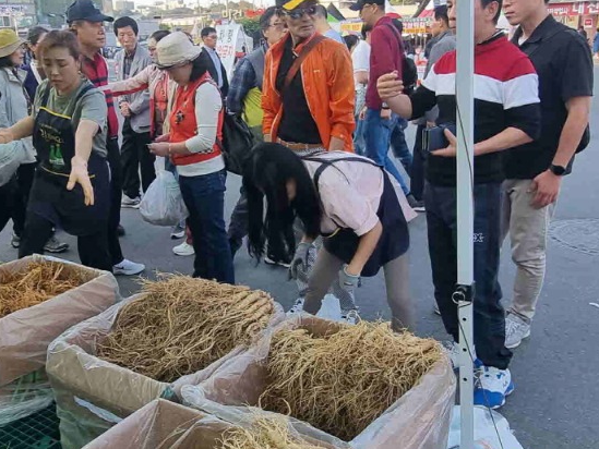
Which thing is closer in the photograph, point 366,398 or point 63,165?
point 366,398

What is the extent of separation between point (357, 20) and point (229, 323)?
3431 cm

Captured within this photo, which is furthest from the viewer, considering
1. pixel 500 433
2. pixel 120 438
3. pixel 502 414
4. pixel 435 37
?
pixel 435 37

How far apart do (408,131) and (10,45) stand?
25.5 feet

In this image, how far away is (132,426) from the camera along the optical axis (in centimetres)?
168

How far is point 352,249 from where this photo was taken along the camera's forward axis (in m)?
2.77

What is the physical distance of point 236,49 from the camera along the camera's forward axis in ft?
36.1

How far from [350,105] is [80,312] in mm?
2097

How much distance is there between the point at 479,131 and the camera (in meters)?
2.75

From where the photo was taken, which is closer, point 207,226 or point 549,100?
point 549,100

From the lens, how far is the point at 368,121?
587 centimetres

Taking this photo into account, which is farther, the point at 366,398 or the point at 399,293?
the point at 399,293

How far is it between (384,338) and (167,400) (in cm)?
75

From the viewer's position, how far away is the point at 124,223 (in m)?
6.03

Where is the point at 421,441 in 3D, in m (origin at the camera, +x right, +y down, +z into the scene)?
(0.36, 0.64, 1.78)

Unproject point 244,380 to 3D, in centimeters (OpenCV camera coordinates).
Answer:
(-19, 54, 203)

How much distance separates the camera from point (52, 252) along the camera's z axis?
514cm

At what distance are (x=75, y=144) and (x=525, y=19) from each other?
2.44 meters

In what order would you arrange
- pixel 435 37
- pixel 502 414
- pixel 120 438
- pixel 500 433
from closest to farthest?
pixel 120 438 < pixel 500 433 < pixel 502 414 < pixel 435 37

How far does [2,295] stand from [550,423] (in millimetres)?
2597

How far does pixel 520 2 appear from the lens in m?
3.14

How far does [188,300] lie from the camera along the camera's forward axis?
7.51ft

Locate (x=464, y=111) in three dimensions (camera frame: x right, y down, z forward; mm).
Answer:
(527, -364, 1929)
